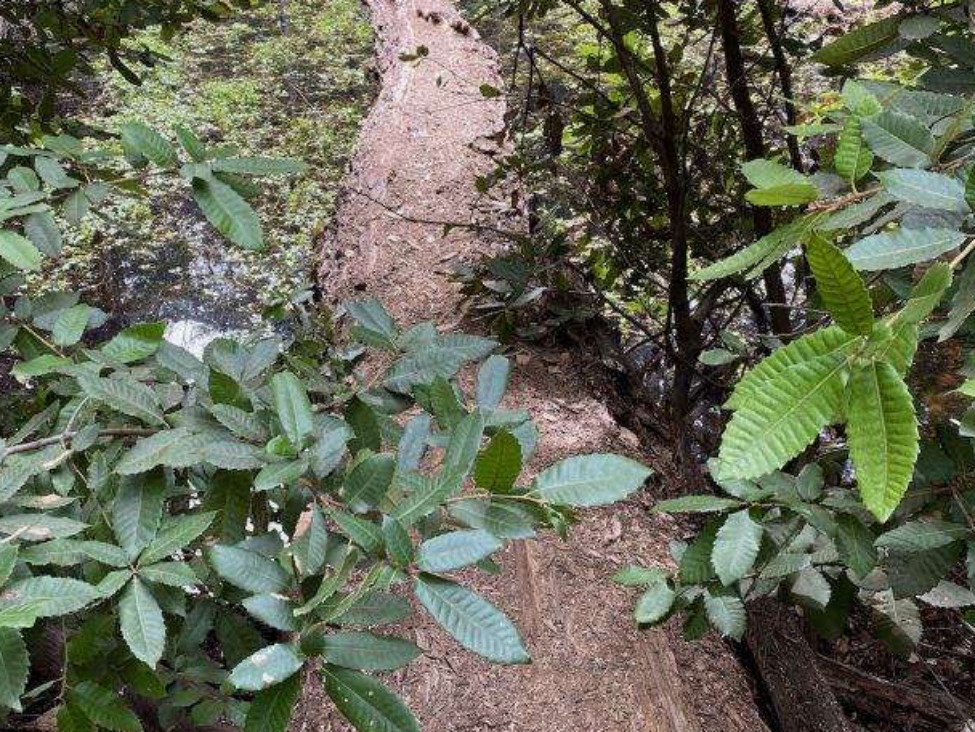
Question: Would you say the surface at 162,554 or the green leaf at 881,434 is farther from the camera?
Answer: My answer is the surface at 162,554.

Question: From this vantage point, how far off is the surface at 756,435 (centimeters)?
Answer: The depth is 62.0 centimetres.

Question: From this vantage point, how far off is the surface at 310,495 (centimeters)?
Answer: About 89.6 centimetres from the camera.

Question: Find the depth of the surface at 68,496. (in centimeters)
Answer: Around 92.7 centimetres.

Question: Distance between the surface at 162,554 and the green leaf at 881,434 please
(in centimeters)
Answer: I'd say 53.6 centimetres.

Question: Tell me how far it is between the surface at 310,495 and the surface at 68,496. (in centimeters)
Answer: The distance is about 21.2 centimetres.

